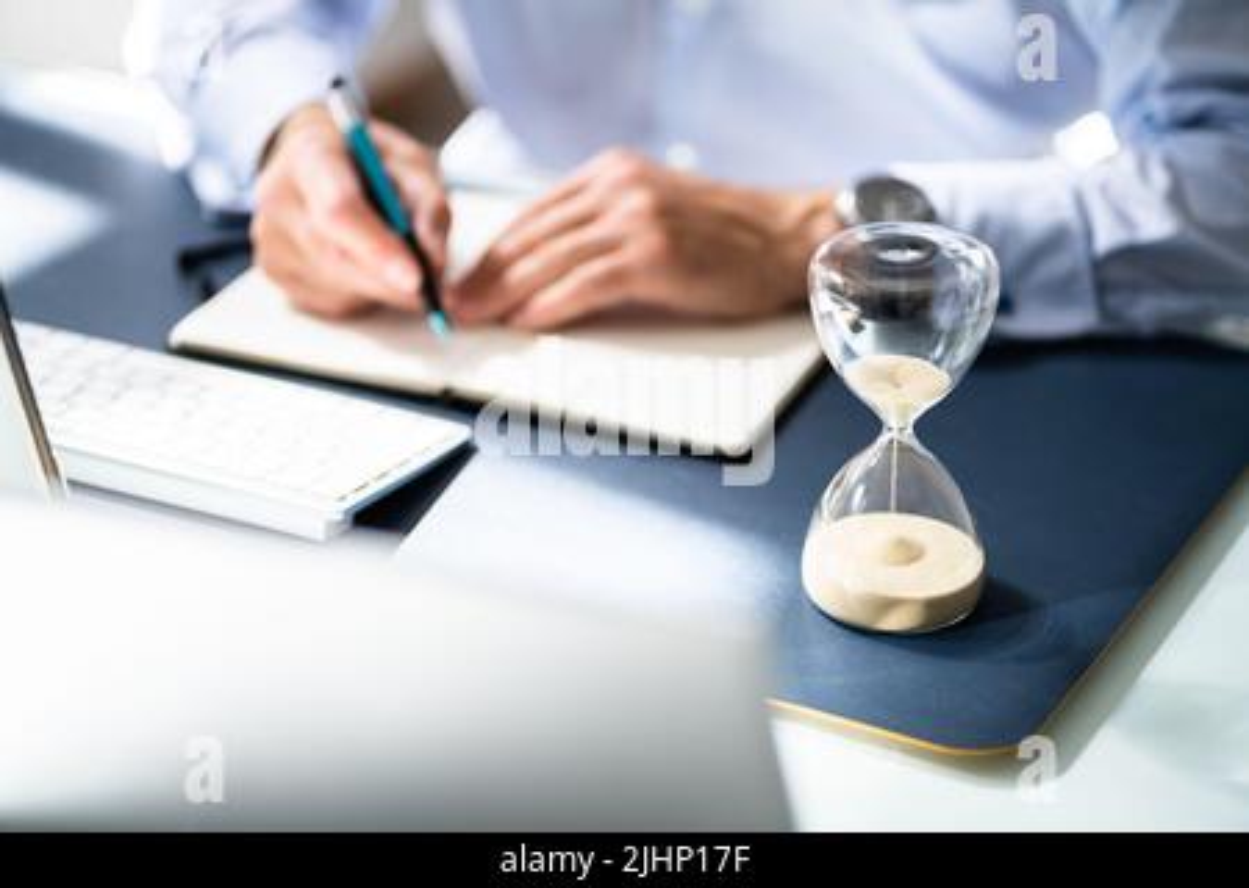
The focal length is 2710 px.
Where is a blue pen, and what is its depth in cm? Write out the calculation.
Pixel: (384, 195)
Opposite edges: (334, 79), (448, 334)
Size in the image = √((448 - 334)² + (334 - 79)²) = 279 px
Physical size ≈ 12.0 cm
Distance = focal length · physical size / size in the image = 2710 · 12.0 / 279 = 116.6 cm
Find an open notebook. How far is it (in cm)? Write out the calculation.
Pixel: (525, 364)
Opposite edges: (192, 314), (797, 387)
Size in the image = √((797 - 192)² + (387 - 314)²) = 609 px
Physical size ≈ 24.9 cm
Distance = focal length · physical size / size in the image = 2710 · 24.9 / 609 = 110.8 cm
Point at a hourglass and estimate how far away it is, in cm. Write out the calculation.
Pixel: (900, 376)
Opposite edges: (889, 631), (906, 223)
Size in the image = √((906 - 889)² + (631 - 223)²) = 408 px
Physical size ≈ 14.5 cm
Distance = focal length · physical size / size in the image = 2710 · 14.5 / 408 = 96.3 cm
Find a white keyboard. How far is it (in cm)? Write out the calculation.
Pixel: (223, 434)
Opposite edges: (34, 389), (417, 473)
Size in the image = √((417 - 34)² + (473 - 389)²) = 392 px
Physical size ≈ 15.1 cm
Distance = focal length · physical size / size in the image = 2710 · 15.1 / 392 = 104.4 cm
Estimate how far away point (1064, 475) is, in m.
1.044
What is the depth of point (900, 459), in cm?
97.0
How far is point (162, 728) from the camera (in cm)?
93.0
